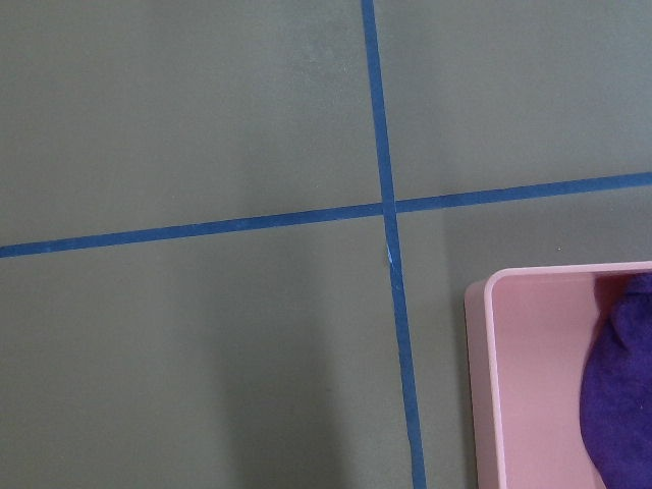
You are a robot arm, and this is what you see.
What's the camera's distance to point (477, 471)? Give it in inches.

~14.2 in

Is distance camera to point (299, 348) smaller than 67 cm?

Yes

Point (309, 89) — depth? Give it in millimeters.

~393 mm

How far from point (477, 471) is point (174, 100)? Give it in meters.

~0.387 m

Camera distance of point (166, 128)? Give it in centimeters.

~40.0 cm

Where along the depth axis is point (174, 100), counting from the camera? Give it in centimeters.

~40.1 cm

